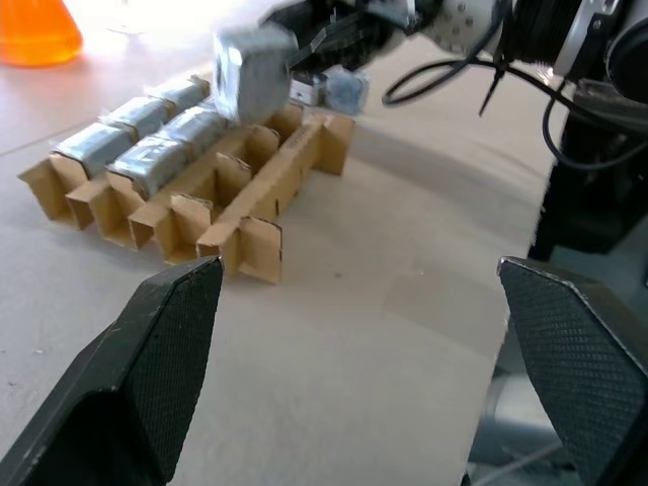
Between point <533, 179> and point <167, 171>, which is at greater depth?
[A] point <167, 171> [B] point <533, 179>
B
Range to point <71, 42>?
[A] 43.1 centimeters [B] 5.1 centimeters [C] 10.4 centimeters [D] 21.2 centimeters
A
Between point <389, 138> and point <188, 388>, what's the distance?
[A] 56.1 centimeters [B] 22.5 centimeters [C] 14.2 centimeters [D] 35.5 centimeters
D
What's the as-the-crow-flies distance from point <533, 179> to point <71, 42>?
[A] 50.7 centimeters [B] 98.6 centimeters
A
Depth reading at point <17, 310>?
[A] 4.3 centimeters [B] 9.3 centimeters [C] 43.1 centimeters [D] 20.0 centimeters
D
